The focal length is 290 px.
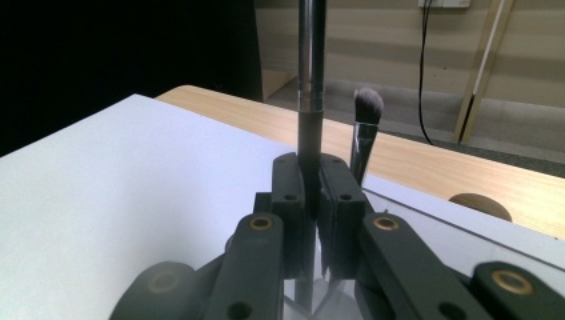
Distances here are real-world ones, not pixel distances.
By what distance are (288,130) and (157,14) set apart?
0.746 m

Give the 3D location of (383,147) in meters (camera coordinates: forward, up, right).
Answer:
(0.347, 0.014, 0.121)

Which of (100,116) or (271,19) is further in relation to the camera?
(271,19)

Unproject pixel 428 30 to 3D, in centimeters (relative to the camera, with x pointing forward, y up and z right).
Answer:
(112.9, 50.7, 57.5)

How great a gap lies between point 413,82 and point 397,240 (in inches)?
54.24

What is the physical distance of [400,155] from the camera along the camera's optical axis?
1.082 ft

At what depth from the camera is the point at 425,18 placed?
109.2 cm

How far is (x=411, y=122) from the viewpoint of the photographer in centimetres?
151.2

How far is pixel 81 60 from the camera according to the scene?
777 millimetres

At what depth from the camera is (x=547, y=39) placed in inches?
37.95

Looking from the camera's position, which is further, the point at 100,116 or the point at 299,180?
the point at 100,116

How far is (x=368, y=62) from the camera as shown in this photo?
1337 mm

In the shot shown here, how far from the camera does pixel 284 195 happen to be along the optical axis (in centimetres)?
8.2

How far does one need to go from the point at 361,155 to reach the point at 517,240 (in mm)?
184

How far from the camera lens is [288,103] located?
73.14 inches

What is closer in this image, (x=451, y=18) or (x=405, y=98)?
(x=451, y=18)

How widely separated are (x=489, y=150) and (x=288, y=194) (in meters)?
1.571

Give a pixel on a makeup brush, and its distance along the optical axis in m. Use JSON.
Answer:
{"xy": [309, 80], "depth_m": 0.090}
